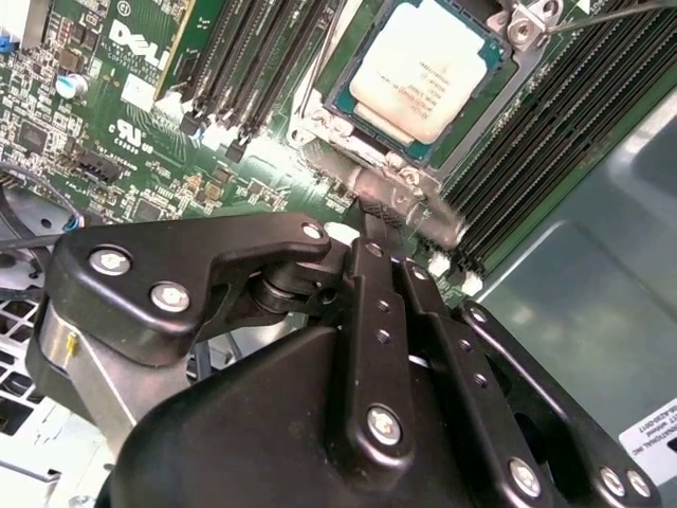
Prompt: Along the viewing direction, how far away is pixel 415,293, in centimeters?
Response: 11.5

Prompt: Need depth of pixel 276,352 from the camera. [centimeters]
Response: 7.6

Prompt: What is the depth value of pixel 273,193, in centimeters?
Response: 19.9

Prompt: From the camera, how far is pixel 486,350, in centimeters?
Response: 11.1

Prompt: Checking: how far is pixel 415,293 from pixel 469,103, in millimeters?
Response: 99

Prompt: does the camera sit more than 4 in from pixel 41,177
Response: Yep.

